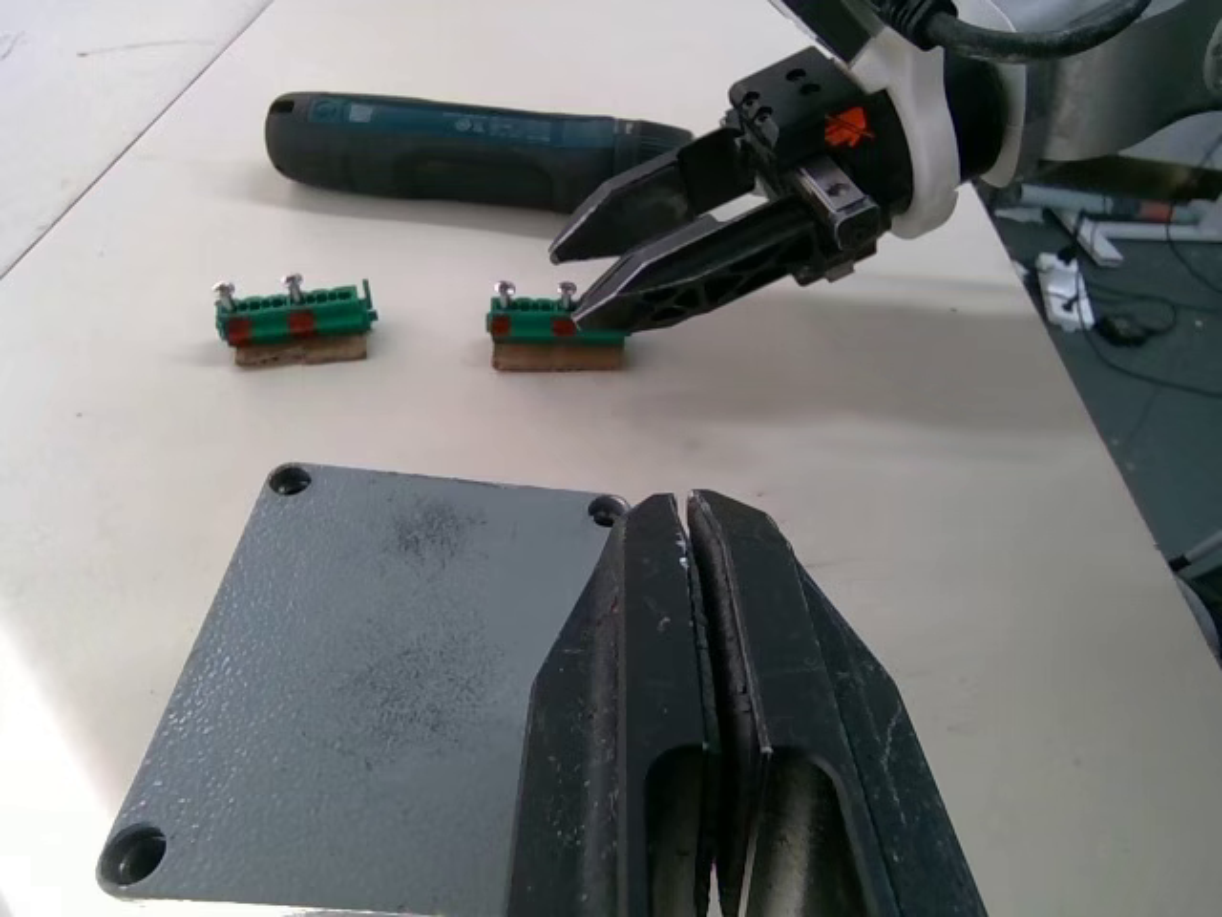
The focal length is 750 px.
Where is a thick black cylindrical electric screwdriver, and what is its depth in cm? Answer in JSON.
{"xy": [367, 144], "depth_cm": 29.3}
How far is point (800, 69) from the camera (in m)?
0.229
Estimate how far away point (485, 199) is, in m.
0.314
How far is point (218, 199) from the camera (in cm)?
30.1
